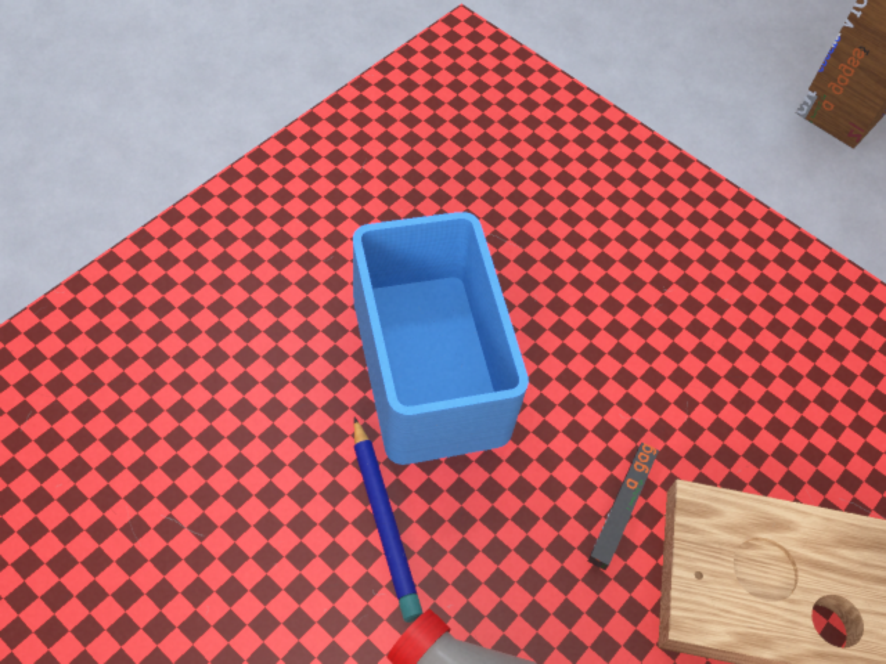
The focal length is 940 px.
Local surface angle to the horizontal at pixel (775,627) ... 0 degrees
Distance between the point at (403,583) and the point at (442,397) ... 4 in
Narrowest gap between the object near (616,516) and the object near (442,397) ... 3 in
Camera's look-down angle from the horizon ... 58 degrees
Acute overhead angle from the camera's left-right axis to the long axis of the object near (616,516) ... 63 degrees
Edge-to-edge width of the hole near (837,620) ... 1 in
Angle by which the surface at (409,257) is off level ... 90 degrees
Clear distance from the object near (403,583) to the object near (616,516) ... 4 in
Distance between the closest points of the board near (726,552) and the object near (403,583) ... 5 in
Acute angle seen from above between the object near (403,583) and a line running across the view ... 72 degrees
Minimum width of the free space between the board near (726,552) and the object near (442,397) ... 4 in
